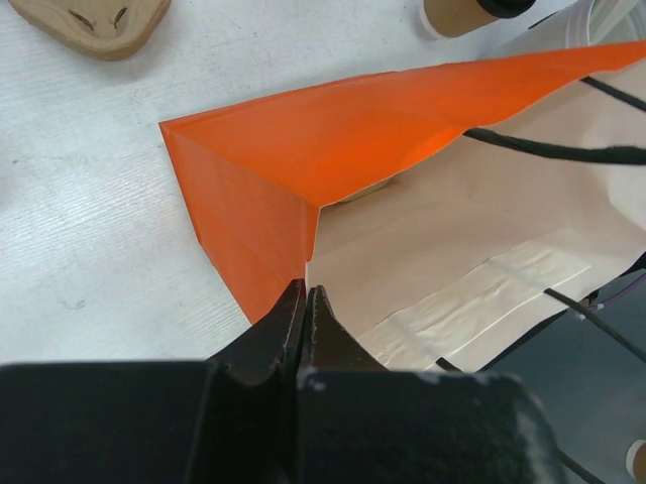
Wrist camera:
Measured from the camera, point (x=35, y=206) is 13.1 inches away.
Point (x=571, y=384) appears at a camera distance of 22.3 inches.
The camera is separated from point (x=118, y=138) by 13.9 inches.
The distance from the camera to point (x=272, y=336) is 3.6 inches.
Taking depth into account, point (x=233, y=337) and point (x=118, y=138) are 8.4 inches apart.
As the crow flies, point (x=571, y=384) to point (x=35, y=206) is 27.1 inches.
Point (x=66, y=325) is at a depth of 13.4 inches.
